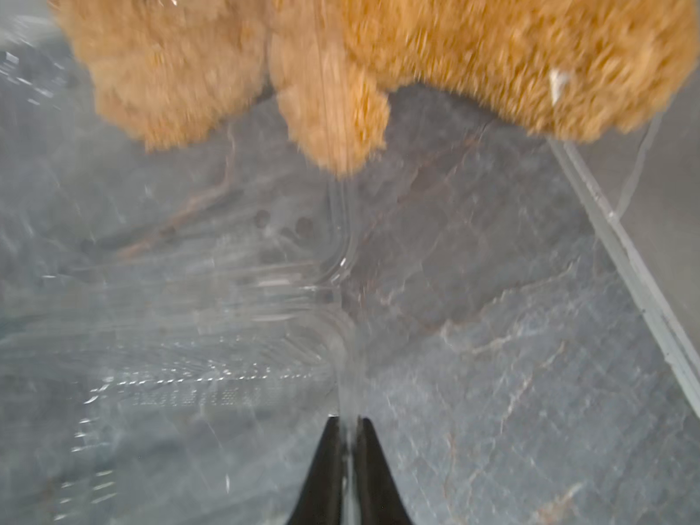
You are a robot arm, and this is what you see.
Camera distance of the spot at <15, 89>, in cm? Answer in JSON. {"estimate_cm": 19.8}
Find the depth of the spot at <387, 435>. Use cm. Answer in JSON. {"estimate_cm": 16.2}
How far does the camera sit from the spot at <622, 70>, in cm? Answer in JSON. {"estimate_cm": 12.1}
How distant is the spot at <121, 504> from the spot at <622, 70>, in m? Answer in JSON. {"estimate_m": 0.296}
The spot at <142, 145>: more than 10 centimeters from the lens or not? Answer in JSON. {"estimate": true}
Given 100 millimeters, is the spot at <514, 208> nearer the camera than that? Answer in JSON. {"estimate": false}
